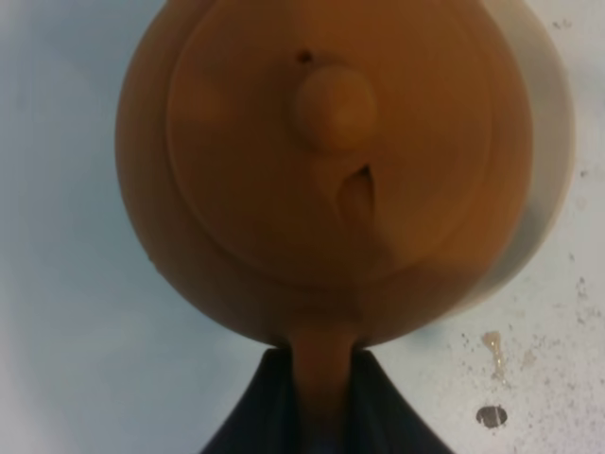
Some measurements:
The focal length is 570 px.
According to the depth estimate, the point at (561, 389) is 17 centimetres from the camera.
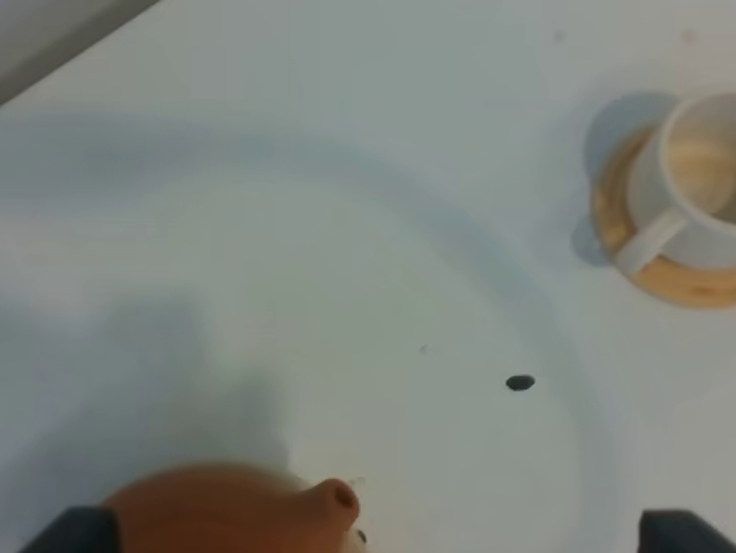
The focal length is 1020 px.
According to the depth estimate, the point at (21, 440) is 33 centimetres from the camera.
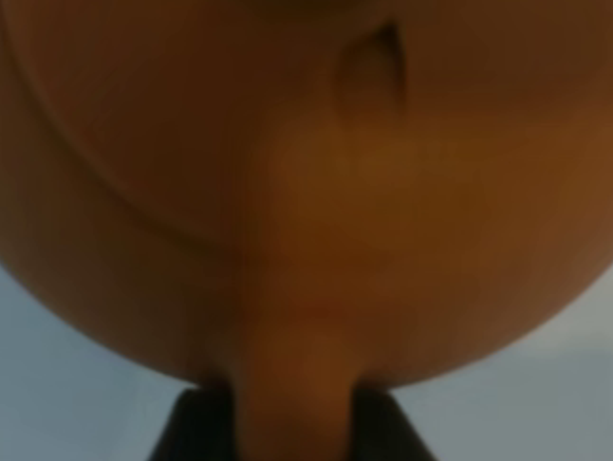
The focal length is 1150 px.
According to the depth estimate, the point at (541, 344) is 20 centimetres from the camera.
